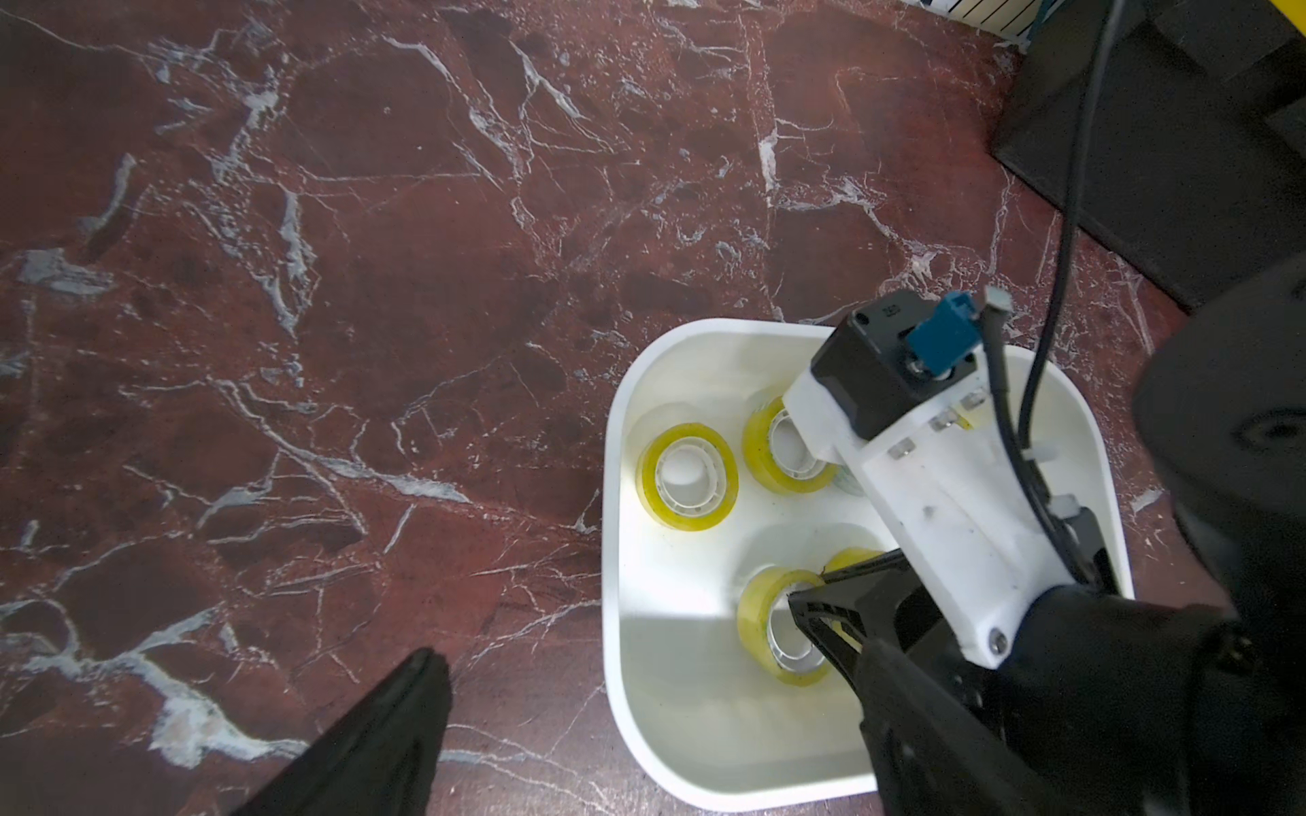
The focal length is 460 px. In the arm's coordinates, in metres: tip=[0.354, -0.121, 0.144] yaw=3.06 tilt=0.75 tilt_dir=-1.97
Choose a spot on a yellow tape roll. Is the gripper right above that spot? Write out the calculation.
Yellow tape roll: at (773, 638)
Where the gripper would land: (598, 609)
Offset right in the image ≈ 0.090 m
Offset up in the image ≈ -0.023 m
Image right, in the arm's axes = (cos(yaw), sin(yaw)) = (cos(3.06), sin(3.06)) = (-0.997, 0.082)
Image up, in the arm's axes = (-sin(yaw), cos(yaw)) = (-0.082, -0.997)
Move = offset right × image right + offset up × image up = 0.090 × (-0.997, 0.082) + (-0.023) × (-0.082, -0.997) = (-0.088, 0.030) m
Goal = tip + move = (0.354, -0.121) + (-0.088, 0.030) = (0.266, -0.091) m
Length of the move = √((-0.088)² + 0.030²) = 0.093 m
Lined up (within 0.02 m)? 0.093 ≥ 0.02, so no
